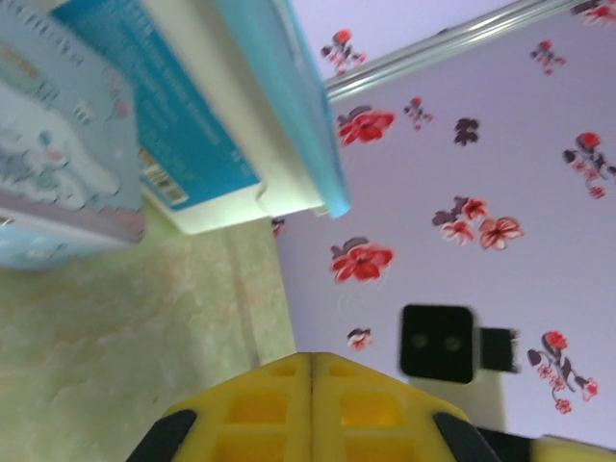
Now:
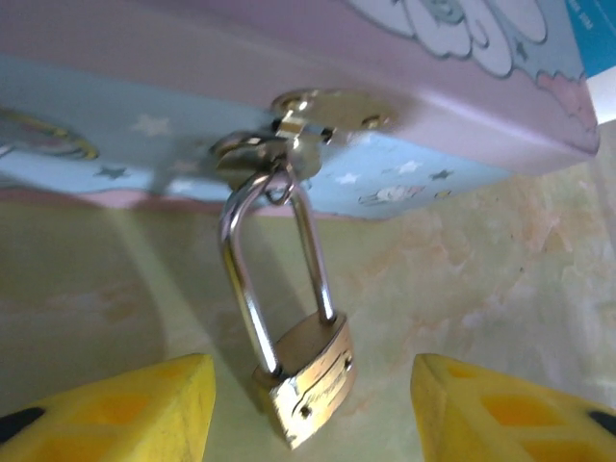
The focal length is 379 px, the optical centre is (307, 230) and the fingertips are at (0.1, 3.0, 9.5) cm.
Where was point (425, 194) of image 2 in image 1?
[60, 256]
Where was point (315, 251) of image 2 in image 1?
out of view
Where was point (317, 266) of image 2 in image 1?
out of view
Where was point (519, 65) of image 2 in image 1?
[89, 205]
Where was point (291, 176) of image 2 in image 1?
out of view
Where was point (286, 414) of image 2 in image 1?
out of view
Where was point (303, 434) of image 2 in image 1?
out of view
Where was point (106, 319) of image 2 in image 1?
out of view
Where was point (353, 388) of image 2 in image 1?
out of view
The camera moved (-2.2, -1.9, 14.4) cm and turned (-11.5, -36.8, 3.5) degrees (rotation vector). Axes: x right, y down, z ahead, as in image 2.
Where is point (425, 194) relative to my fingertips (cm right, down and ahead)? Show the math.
In image 1: (60, 256)
Lens distortion: small
With the camera's turn undone = (60, 256) rotated by (11.5, 36.8, -3.5) degrees = (331, 185)
Parallax in x = 331 - 425 = -94 px
Pixels from centre = 331 - 307 = 24 px
Depth = (focal length × move right - pixels from centre × move ahead) / parallax = (379 × (-2.2) - 24 × 14.4) / (-94) = (-833.8 - 345.6) / (-94) = -1179.4 / (-94) = 12.5 cm
Right of the camera = (x - centre x) × depth / focal length = (425 - 307) × 12.5 / 379 = 3.9 cm
Down from the camera = (y - centre y) × depth / focal length = (194 - 230) × 12.5 / 379 = -1.2 cm
From the fingertips = (right, down, depth) - fingertips = (3.9, -1.2, 12.5) - (0.1, 3.0, 9.5) = (3.8, -4.2, 3.0) cm
Would the fingertips close on that exact spot? no
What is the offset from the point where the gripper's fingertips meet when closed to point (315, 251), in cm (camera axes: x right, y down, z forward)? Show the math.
In image 1: out of view, so can't triangulate
Estimated depth ≈ 9.1 cm
Right of the camera = (x - centre x) × depth / focal length = (315 - 307) × 9.1 / 379 = 0.2 cm
Down from the camera = (y - centre y) × depth / focal length = (251 - 230) × 9.1 / 379 = 0.5 cm
From the fingertips = (right, down, depth) - fingertips = (0.2, 0.5, 9.1) - (0.1, 3.0, 9.5) = (0.1, -2.5, -0.4) cm
Would the fingertips close on that exact spot? no
